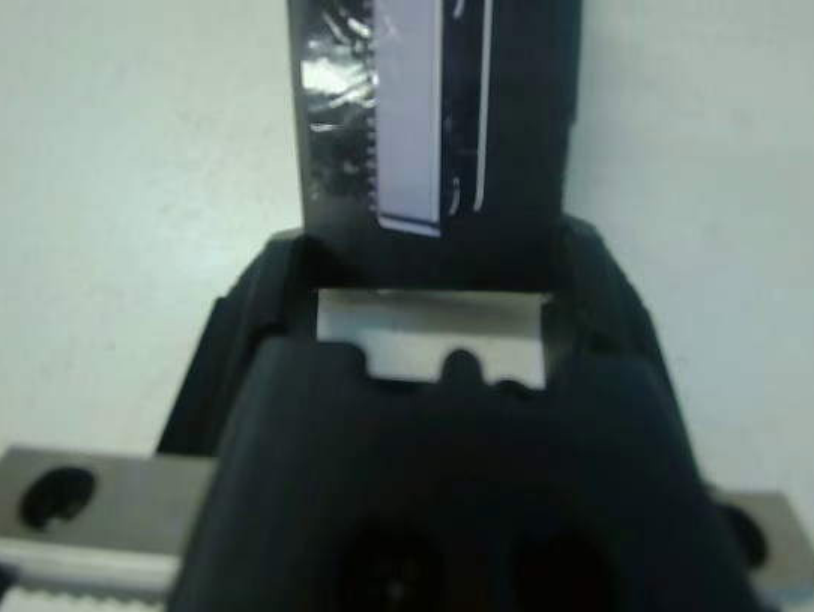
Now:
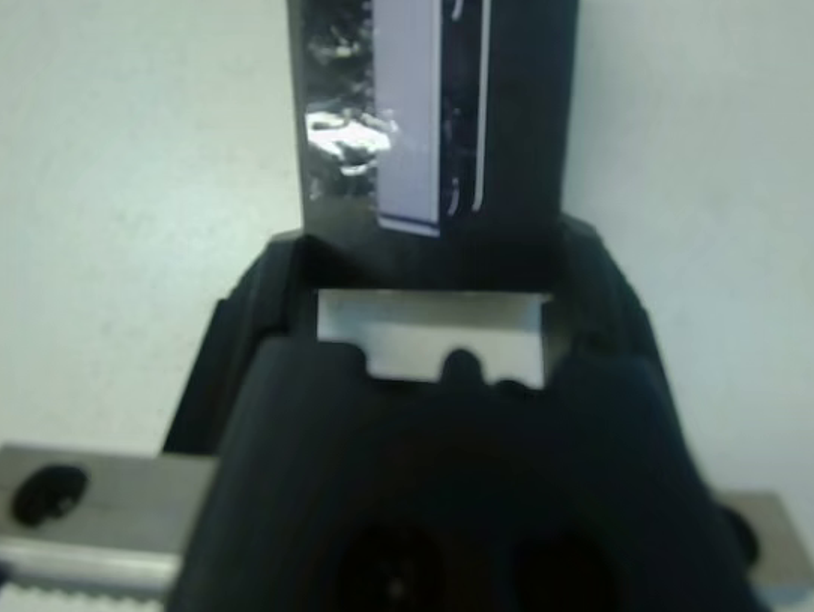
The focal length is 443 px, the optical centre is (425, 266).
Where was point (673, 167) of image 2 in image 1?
[710, 97]
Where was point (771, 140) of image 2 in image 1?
[803, 77]
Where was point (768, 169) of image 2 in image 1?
[801, 102]
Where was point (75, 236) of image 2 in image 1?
[147, 141]
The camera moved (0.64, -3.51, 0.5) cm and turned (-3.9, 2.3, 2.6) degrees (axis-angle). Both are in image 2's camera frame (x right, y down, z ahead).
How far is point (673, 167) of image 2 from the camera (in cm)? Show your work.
Match in image 1: (710, 97)
Lens distortion: small
With the camera's turn undone = (710, 97) rotated by (3.9, -2.3, -2.6) degrees = (685, 54)
Disparity in y = 54 − 167 = -113 px
Pixels from centre = 54 − 266 = -212 px
Depth = (focal length × move down − pixels from centre × move ahead) / disparity = (443 × (-3.51) − (-212) × 0.5) / (-113) = (-1554.93 − (-106)) / (-113) = -1448.93 / (-113) = 12.8 cm
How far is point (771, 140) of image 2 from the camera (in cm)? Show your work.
Match in image 1: (803, 77)
Lens distortion: small
With the camera's turn undone = (803, 77) rotated by (3.9, -2.3, -2.6) degrees = (775, 30)
Disparity in y = 30 − 140 = -110 px
Pixels from centre = 30 − 266 = -236 px
Depth = (focal length × move down − pixels from centre × move ahead) / disparity = (443 × (-3.51) − (-236) × 0.5) / (-110) = (-1554.93 − (-118)) / (-110) = -1436.93 / (-110) = 13.1 cm
